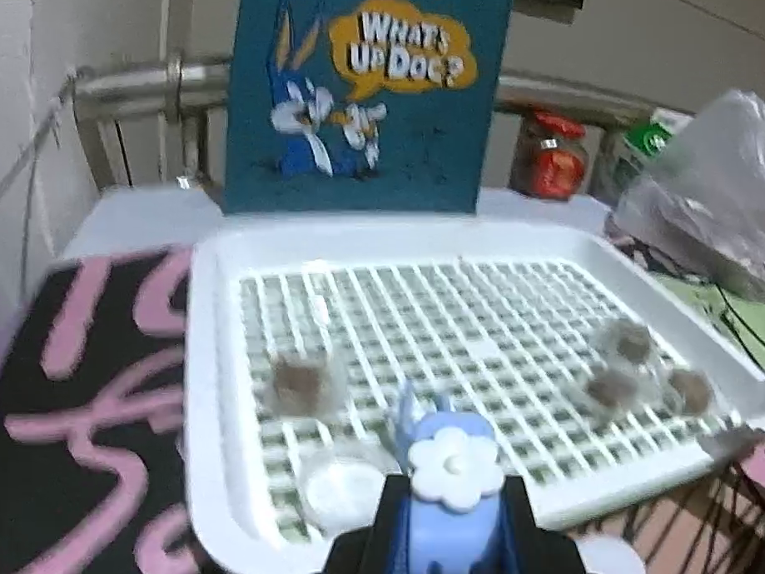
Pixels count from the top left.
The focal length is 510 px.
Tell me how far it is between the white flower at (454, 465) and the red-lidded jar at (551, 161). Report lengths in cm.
Roughly 53.7 centimeters.
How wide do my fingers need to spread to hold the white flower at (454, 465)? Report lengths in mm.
Roughly 19 millimeters.
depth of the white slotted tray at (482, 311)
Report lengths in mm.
Roughly 331 millimeters.
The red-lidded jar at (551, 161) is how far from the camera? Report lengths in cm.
Roughly 57.0 centimeters.
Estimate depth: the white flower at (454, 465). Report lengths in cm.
Roughly 11.2 centimeters.
